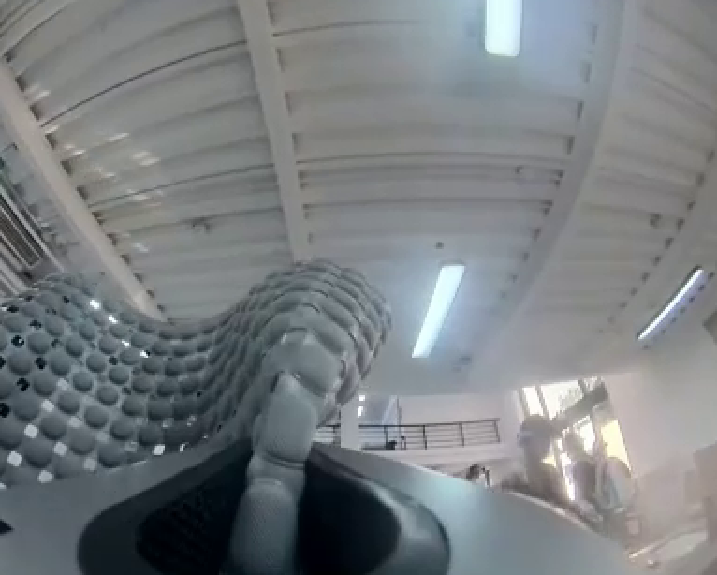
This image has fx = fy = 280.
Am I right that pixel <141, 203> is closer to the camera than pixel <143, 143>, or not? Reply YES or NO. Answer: NO
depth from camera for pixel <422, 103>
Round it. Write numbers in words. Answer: One hundred forty-six centimetres
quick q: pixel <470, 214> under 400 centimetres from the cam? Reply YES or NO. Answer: YES
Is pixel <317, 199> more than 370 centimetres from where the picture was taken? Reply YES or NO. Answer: NO
